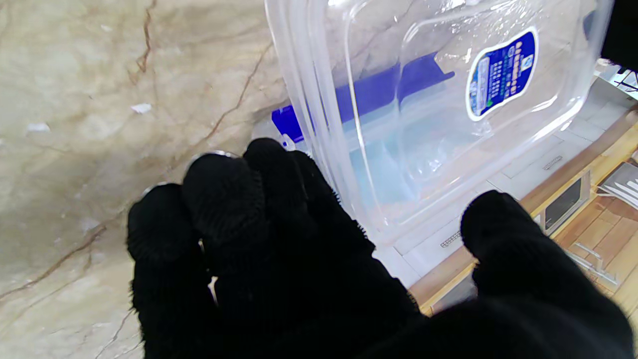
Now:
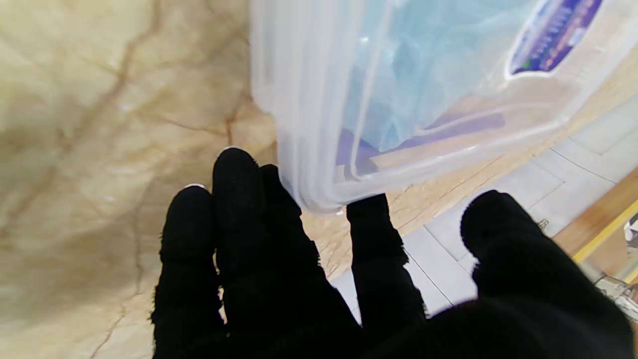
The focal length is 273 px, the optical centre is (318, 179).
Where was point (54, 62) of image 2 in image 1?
[182, 126]
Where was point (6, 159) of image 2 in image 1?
[139, 174]
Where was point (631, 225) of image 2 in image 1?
hidden
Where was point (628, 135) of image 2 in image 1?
[528, 166]
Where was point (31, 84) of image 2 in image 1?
[168, 136]
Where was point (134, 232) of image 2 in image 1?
hidden
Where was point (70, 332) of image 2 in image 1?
[118, 296]
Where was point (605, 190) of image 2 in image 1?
hidden
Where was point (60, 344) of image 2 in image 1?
[108, 306]
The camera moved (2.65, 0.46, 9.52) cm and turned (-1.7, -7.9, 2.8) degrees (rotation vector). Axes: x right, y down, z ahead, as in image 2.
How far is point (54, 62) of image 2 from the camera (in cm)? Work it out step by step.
In image 1: (182, 126)
Lens distortion: small
With the camera's turn undone = (182, 126) rotated by (1.7, 7.9, -2.8) degrees = (223, 126)
Parallax in x = 223 - 54 = 169 px
Pixels from centre = 223 - 318 = -95 px
Depth = (focal length × move right - pixels from centre × move ahead) / parallax = (273 × 2.65 - (-95) × 9.52) / 169 = (723.45 - (-904.4)) / 169 = 1627.85 / 169 = 9.6 cm
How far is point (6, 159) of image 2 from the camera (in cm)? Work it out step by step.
In image 1: (139, 174)
Lens distortion: too large to triangulate
Depth by eye ≈ 10.4 cm
